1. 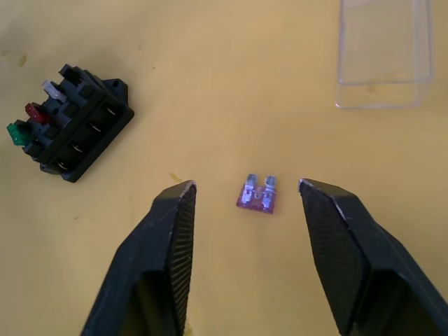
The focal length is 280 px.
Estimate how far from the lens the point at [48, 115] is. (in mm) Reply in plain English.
Somewhere near 171mm.
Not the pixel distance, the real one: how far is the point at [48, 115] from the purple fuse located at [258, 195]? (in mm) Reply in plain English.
It comes to 141mm.
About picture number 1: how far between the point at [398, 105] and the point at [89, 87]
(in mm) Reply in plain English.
~168mm
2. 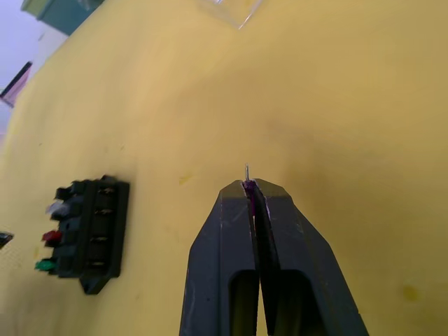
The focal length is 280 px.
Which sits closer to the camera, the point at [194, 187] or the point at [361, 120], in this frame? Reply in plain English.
It's the point at [361, 120].
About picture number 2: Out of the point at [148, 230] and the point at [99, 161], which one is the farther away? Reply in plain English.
the point at [99, 161]
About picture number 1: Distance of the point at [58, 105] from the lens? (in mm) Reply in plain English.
Maybe 172mm.
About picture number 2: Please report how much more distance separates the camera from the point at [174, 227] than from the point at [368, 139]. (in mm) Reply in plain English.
About 53mm.
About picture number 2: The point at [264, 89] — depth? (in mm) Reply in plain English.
137mm, roughly.
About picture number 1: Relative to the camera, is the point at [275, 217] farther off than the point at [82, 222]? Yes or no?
No.
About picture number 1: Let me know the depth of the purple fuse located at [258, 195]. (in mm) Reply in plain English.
Its depth is about 133mm.
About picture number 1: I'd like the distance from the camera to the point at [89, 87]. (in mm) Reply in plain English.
It's roughly 163mm from the lens.
